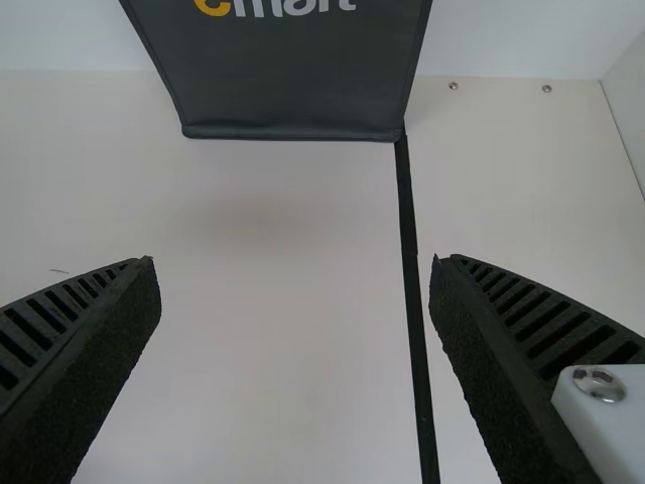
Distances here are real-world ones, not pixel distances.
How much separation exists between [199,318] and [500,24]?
0.525 meters

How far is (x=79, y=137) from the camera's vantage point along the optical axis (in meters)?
0.523

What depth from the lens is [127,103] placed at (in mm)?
550

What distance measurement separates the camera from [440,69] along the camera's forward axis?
0.577 m

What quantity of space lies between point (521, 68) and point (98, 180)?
1.985 feet

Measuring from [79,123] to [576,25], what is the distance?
0.675 m

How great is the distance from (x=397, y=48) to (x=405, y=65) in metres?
0.023

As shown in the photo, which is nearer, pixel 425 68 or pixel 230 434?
pixel 230 434

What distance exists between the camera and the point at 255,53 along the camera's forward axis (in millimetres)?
418

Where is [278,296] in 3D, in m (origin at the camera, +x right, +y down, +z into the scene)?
(-0.050, 0.062, 0.441)

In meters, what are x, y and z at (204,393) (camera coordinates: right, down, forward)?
(-0.120, 0.154, 0.398)

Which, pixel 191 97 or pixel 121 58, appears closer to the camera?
pixel 191 97

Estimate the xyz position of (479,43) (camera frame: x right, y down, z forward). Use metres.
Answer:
(0.214, -0.271, 0.538)

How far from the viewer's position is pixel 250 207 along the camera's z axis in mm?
487

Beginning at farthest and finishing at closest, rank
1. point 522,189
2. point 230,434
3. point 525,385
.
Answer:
point 522,189
point 230,434
point 525,385

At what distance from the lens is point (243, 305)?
17.18 inches

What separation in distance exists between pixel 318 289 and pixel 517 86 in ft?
1.412

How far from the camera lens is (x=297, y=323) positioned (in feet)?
1.410

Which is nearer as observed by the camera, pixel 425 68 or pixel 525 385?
pixel 525 385

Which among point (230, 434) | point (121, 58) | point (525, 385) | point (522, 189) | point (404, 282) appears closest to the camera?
point (525, 385)

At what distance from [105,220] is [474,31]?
20.88 inches

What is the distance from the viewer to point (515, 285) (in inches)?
3.63

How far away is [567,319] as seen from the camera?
80 mm
